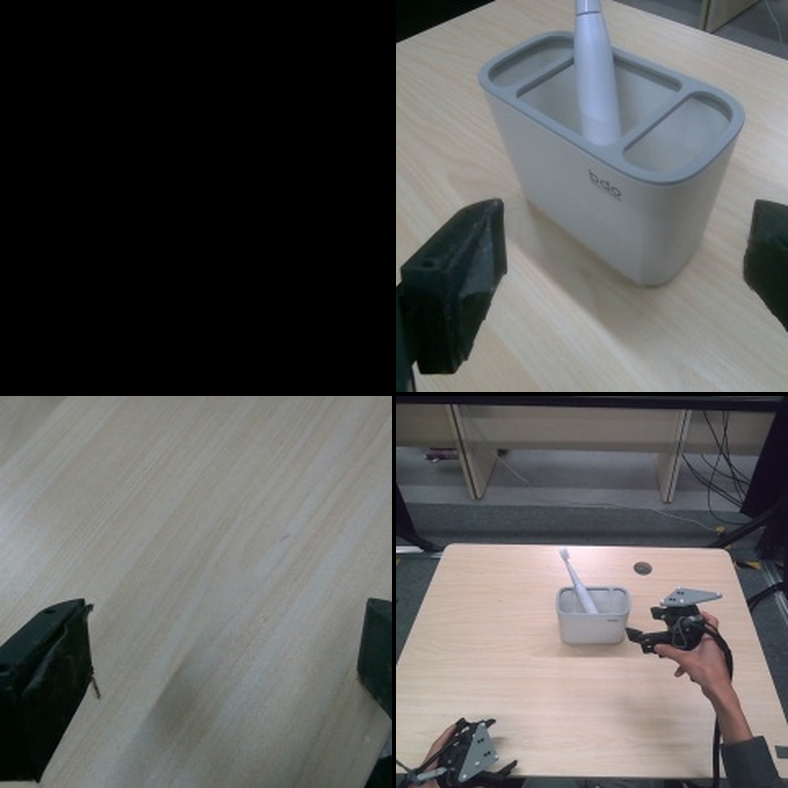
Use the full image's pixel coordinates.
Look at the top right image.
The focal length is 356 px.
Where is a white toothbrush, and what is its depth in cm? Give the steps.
Position in the image: (595, 74)
Edges: (576, 74), (614, 70)
Size in the image = √((614 - 576)² + (74 - 70)²) = 38 px
True size ≈ 2.2 cm
Depth = focal length · true size / size in the image = 356 · 2.2 / 38 = 20.6 cm
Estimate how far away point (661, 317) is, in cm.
22.8
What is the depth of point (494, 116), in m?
0.220
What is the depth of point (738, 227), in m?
0.267
